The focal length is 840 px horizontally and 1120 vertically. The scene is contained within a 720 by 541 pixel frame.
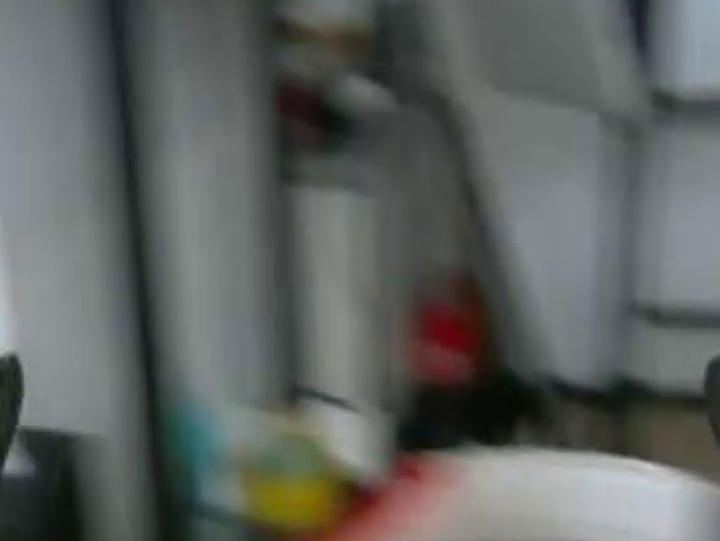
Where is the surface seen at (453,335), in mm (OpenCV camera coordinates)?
(323, 176, 2963)

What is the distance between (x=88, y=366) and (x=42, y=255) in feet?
0.452

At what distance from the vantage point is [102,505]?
0.831 metres

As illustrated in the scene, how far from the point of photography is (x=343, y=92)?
223.0 centimetres

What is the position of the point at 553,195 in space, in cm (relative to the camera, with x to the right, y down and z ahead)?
(66.5, -18.7, 299.3)

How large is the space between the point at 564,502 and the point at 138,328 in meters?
0.663

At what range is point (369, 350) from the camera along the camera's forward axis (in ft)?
6.696

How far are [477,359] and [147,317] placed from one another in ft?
7.247

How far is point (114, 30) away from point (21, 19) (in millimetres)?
100

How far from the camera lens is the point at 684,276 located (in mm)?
3042

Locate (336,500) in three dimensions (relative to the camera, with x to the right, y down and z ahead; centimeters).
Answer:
(-3.3, 23.4, 111.7)

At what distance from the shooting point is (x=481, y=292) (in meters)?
2.985

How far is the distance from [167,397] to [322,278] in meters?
0.980

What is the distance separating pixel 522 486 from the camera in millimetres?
320

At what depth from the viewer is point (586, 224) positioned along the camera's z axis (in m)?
2.991

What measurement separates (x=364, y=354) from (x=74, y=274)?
3.723ft

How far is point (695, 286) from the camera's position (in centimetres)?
304.3

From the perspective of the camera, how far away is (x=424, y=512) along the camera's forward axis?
0.302 m
